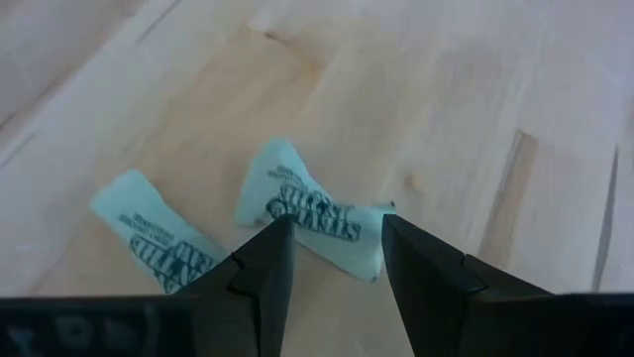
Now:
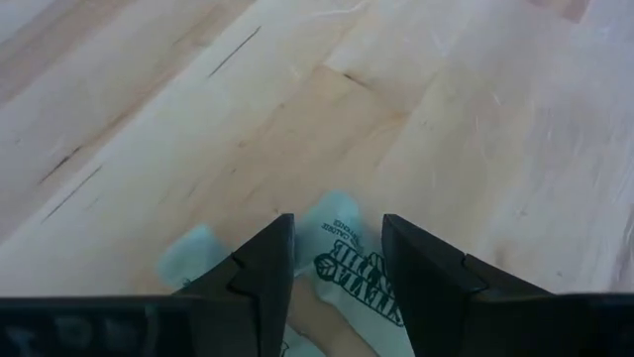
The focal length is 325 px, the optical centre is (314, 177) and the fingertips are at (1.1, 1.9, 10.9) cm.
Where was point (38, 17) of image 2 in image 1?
out of view
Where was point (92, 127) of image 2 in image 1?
[24, 97]
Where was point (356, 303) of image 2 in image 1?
[312, 234]
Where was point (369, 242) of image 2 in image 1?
[310, 182]
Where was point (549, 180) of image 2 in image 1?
[448, 114]
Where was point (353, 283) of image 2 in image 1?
[304, 217]
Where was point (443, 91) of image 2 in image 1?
[355, 44]
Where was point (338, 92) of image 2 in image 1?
[260, 50]
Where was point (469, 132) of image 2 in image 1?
[380, 78]
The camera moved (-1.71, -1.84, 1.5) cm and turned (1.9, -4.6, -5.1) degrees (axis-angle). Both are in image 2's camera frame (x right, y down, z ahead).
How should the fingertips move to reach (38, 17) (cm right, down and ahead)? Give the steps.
In image 1: out of view, so can't triangulate
Estimated depth ~ 14.0 cm
Right of the camera ~ -12.1 cm
Down from the camera ~ -7.0 cm
Offset = (right, down, depth) - fingertips = (-12.1, -7.0, 14.0) - (1.1, 1.9, 10.9) = (-13.2, -8.9, 3.1) cm
Would the fingertips close on that exact spot? no
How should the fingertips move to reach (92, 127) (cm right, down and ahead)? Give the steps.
In image 1: (24, 97)
Lens distortion: small
Without the rotation = (24, 97) rotated by (-1.9, 4.6, 5.1) degrees = (77, 91)
Parallax in y = 91 - 127 = -36 px
Pixels from centre = 91 - 177 = -86 px
Depth = (focal length * move down - pixels from centre * move ahead) / parallax = (325 * (-1.84) - (-86) * 1.5) / (-36) = (-598 - (-129)) / (-36) = -469 / (-36) = 13.0 cm
Right of the camera = (x - centre x) * depth / focal length = (92 - 314) * 13.0 / 325 = -8.9 cm
Down from the camera = (y - centre y) * depth / focal length = (127 - 177) * 13.0 / 325 = -2.0 cm
Offset = (right, down, depth) - fingertips = (-8.9, -2.0, 13.0) - (1.1, 1.9, 10.9) = (-10.0, -3.9, 2.1) cm
Would the fingertips close on that exact spot? no
